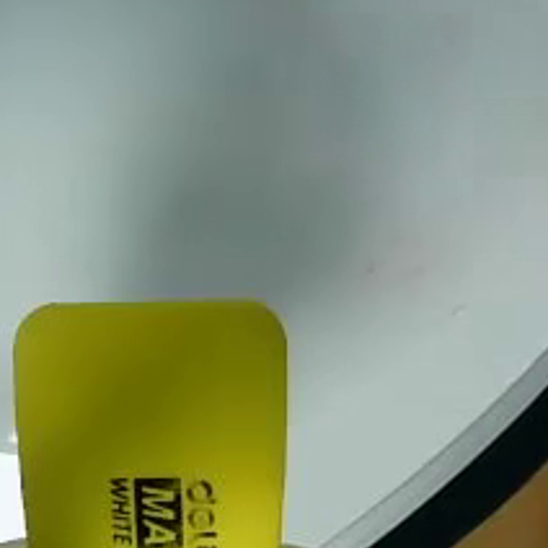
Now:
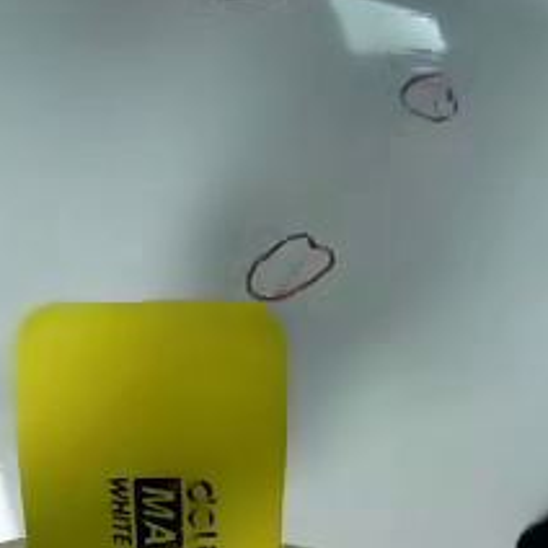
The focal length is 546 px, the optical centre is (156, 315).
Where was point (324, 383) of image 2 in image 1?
out of view
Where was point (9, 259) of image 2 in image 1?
out of view
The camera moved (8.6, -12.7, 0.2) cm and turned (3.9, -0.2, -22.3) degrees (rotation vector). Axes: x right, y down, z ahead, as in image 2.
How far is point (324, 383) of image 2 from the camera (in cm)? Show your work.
Same point in image 1: out of view, so can't triangulate
Depth ≈ 23.6 cm
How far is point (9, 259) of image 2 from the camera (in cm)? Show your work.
Same point in image 1: out of view, so can't triangulate
Depth ≈ 23.0 cm
